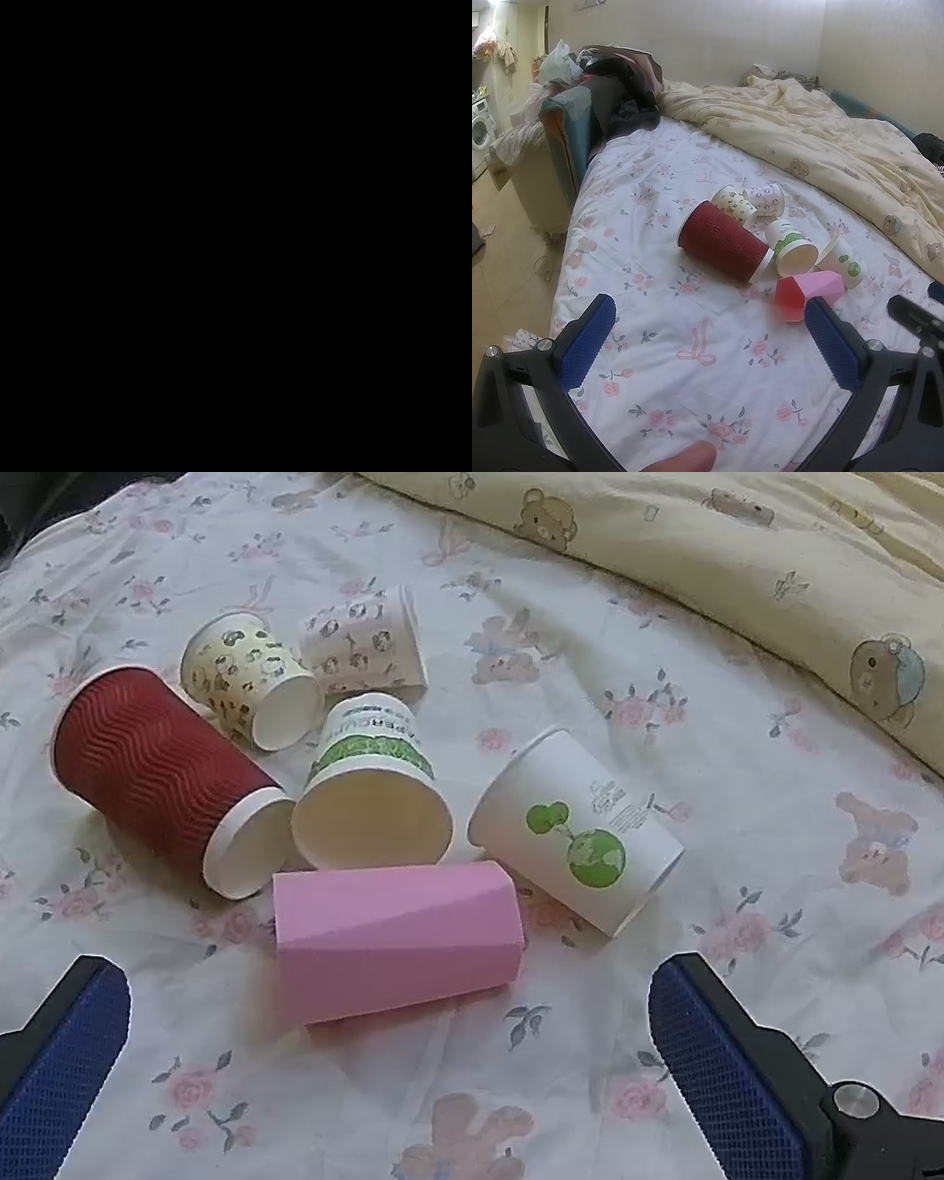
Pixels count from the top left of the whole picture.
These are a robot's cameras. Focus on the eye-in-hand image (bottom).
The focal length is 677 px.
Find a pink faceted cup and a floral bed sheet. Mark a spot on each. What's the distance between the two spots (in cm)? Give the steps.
Pink faceted cup: pixel (396, 941), depth ≈ 24.8 cm
Floral bed sheet: pixel (525, 1120), depth ≈ 23.5 cm
Difference across the image ≈ 8.8 cm
Depth difference = 24.8 − 23.5 = 1.3 cm
Distance = √(difference across the image² + depth difference²) = √(8.8² + 1.3²) = 8.9 cm
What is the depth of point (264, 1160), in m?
0.24
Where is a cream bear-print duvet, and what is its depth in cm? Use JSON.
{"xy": [854, 484], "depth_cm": 44.4}
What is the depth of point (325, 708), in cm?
42.0
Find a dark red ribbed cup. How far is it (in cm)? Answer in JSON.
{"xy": [167, 777], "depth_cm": 31.4}
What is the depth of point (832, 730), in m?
0.34
